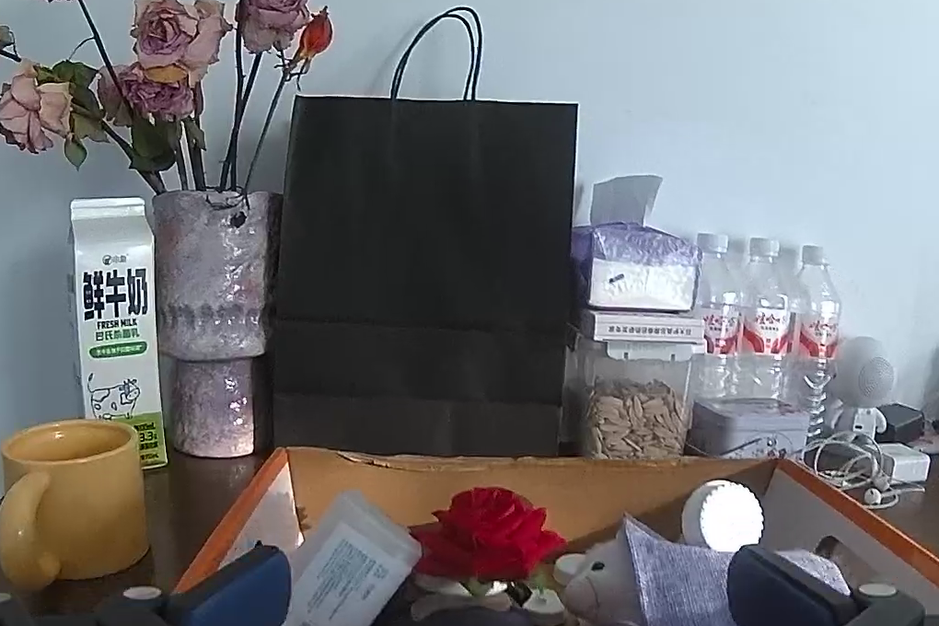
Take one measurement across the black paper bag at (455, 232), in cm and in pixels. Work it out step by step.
Real size ≈ 24.6 cm
Edges: (283, 223), (569, 239)
Apparent size = √((569 - 283)² + (239 - 223)²) = 286 px
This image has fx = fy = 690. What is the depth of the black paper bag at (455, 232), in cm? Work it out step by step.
Depth = focal length × real size / apparent size = 690 × 24.6 / 286 = 59.3 cm
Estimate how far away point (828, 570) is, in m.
0.273
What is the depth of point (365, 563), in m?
0.253
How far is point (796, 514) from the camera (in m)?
0.400
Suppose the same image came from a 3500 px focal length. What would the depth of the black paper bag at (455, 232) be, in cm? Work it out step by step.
Depth = focal length × real size / apparent size = 3500 × 24.6 / 286 = 301.0 cm
